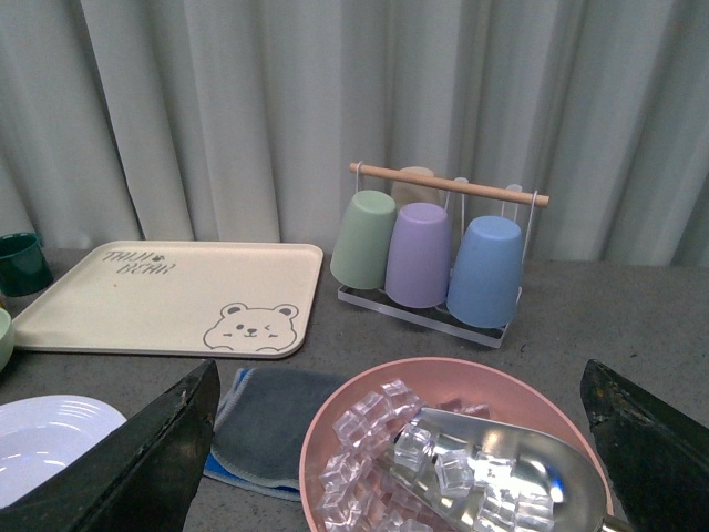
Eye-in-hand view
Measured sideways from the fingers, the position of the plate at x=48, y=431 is 29.6 centimetres left.
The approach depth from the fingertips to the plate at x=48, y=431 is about 20.2 centimetres.
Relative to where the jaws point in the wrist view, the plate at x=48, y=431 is 26.6 centimetres down.
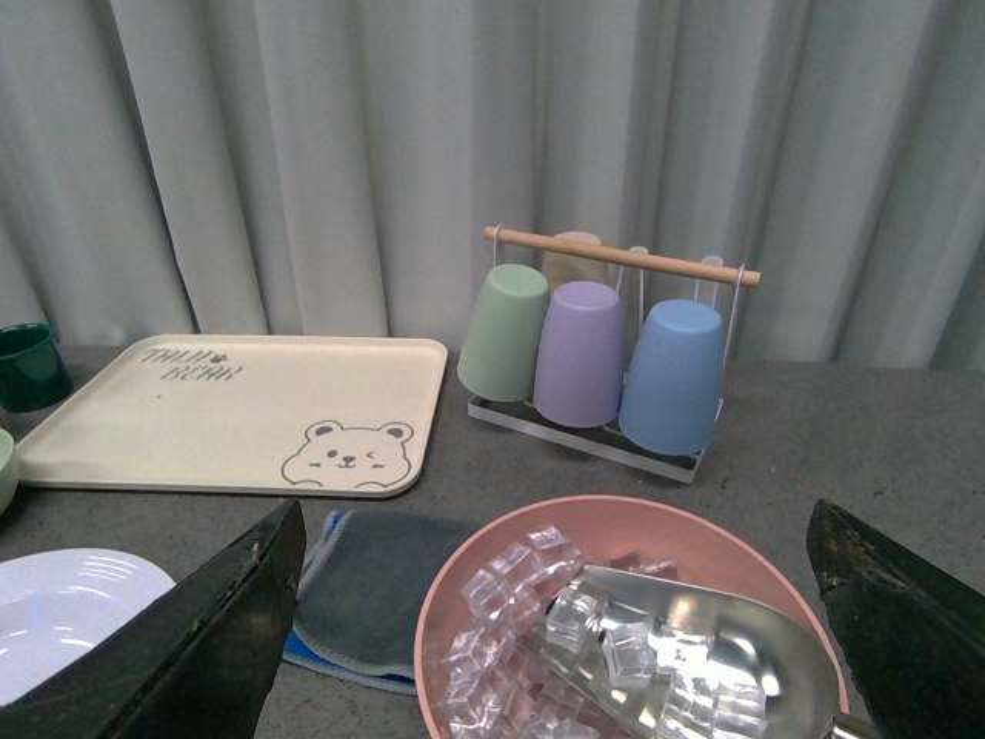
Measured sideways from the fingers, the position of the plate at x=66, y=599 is 29.7 centimetres left.
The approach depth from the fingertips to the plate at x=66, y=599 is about 20.3 centimetres.
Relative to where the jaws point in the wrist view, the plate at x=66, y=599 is 26.6 centimetres down.
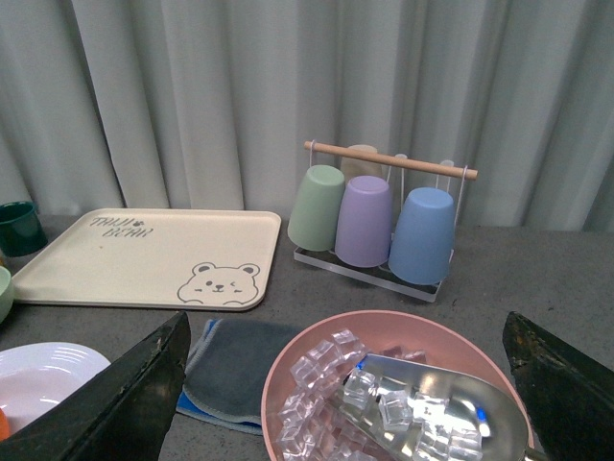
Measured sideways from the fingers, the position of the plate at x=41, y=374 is 29.6 centimetres left.
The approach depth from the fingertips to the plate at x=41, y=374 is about 20.2 centimetres.
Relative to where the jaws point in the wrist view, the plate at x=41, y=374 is 26.5 centimetres down.
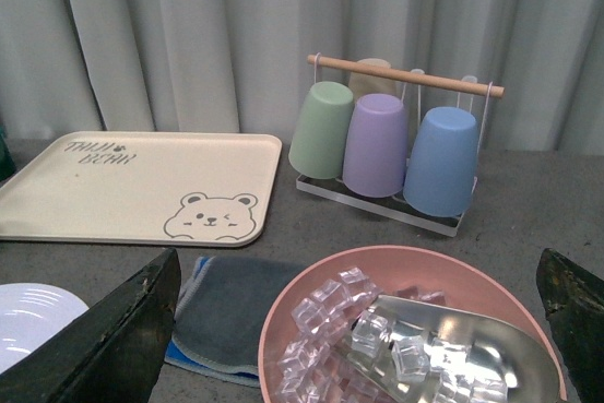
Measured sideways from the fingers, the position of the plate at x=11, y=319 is 29.7 centimetres left.
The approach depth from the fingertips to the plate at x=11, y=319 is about 20.3 centimetres.
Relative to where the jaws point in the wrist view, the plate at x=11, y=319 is 26.6 centimetres down.
